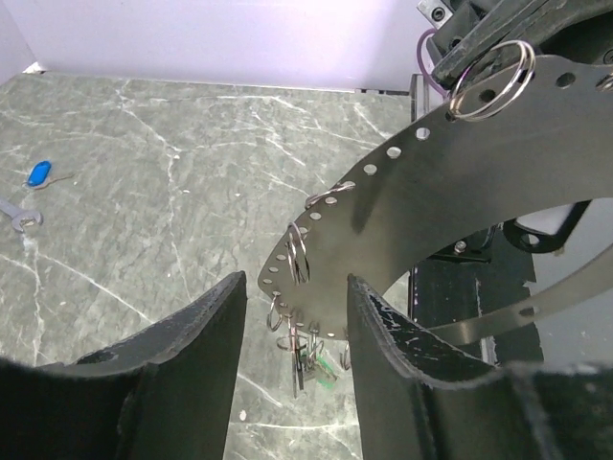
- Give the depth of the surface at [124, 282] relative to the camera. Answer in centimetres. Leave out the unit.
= 43.9
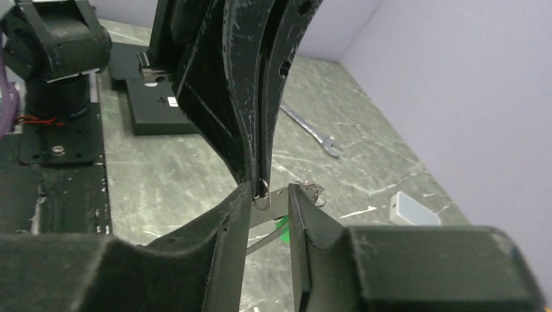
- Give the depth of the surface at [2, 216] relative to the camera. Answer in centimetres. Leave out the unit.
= 27.7
